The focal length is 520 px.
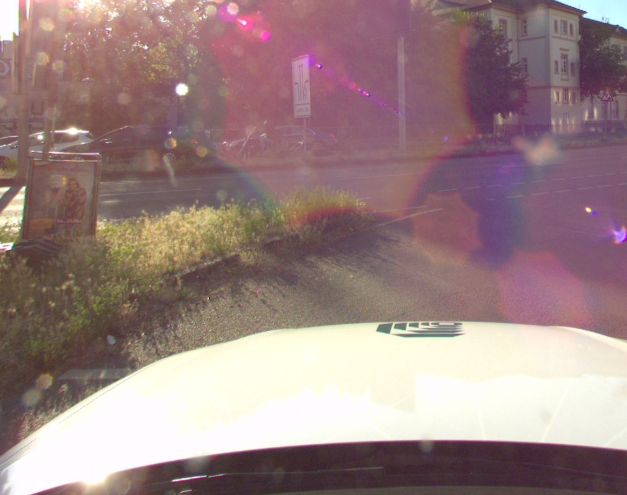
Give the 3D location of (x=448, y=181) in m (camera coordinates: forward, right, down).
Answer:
(12.57, 3.32, -1.52)

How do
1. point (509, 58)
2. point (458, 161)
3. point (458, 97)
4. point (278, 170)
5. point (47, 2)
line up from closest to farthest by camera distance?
point (47, 2), point (278, 170), point (458, 161), point (458, 97), point (509, 58)

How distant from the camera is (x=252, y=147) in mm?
20149

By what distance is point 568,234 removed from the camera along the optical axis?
6915 mm

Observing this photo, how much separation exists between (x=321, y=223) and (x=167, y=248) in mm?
2287

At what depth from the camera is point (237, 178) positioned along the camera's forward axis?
14481 mm

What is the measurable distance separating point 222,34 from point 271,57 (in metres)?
8.45

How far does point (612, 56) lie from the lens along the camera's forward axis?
4555 cm

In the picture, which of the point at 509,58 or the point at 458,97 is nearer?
the point at 458,97

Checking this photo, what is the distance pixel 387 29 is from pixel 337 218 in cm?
1284

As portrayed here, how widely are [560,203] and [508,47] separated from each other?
4498 centimetres

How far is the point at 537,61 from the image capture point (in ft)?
153

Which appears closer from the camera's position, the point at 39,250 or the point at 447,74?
the point at 39,250

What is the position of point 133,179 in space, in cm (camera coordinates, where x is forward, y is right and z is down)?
(1492, -461, -186)

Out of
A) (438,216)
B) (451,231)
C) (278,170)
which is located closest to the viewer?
(451,231)

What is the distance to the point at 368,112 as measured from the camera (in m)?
37.4

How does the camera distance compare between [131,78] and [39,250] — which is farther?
[131,78]

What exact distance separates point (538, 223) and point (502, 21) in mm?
47168

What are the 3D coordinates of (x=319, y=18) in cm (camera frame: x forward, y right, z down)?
(3633, 30, -1621)

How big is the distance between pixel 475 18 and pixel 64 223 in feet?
134

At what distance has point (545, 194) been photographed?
33.6 ft

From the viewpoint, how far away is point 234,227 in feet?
22.8

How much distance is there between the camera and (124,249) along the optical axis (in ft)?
18.0
